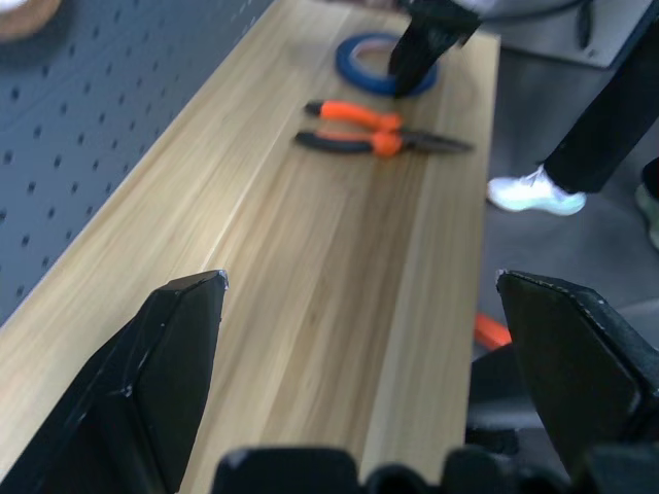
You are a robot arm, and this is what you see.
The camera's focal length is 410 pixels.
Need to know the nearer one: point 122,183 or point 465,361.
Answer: point 465,361
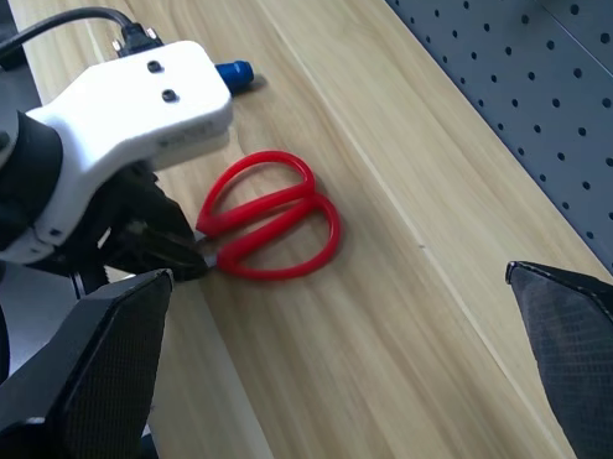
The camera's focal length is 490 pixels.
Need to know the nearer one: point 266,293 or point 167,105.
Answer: point 167,105
